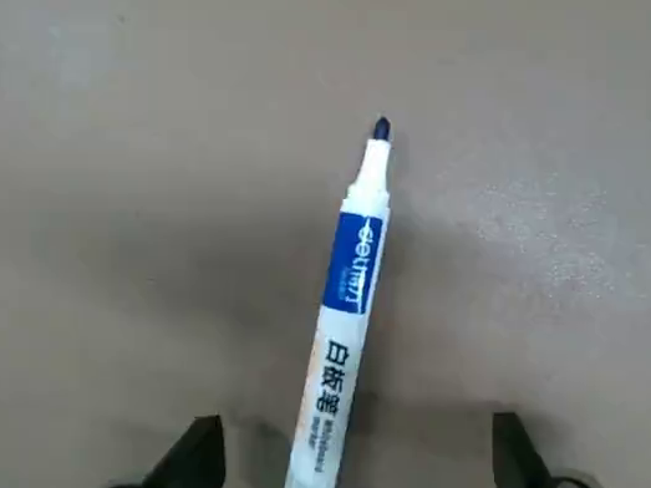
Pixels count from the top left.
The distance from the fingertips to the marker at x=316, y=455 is 2.0 centimetres.
